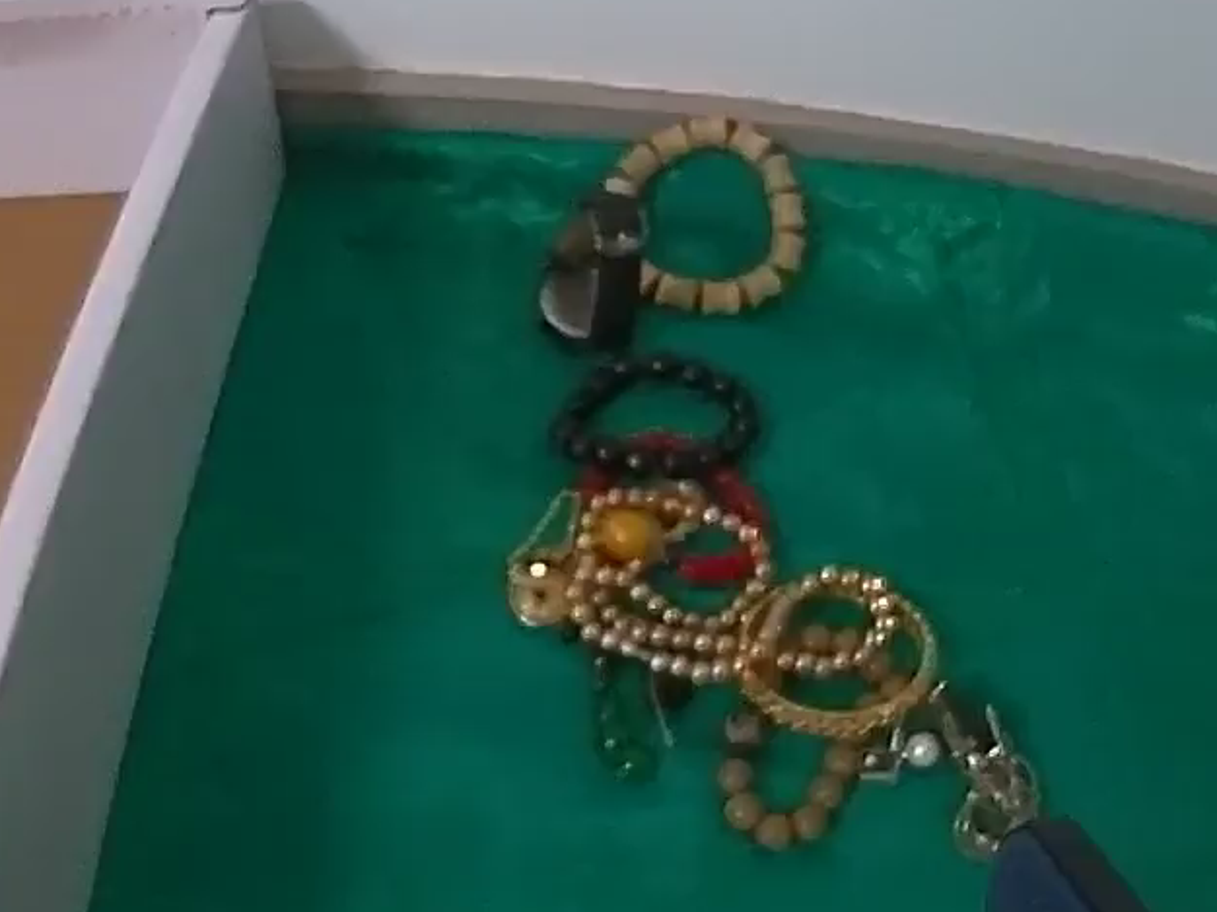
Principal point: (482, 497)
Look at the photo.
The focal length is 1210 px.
Prompt: Tell me the x, y and z of the jewelry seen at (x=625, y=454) as seen from the camera, in millimetres, with x forward, y left, z up.
Response: (437, -53, 11)

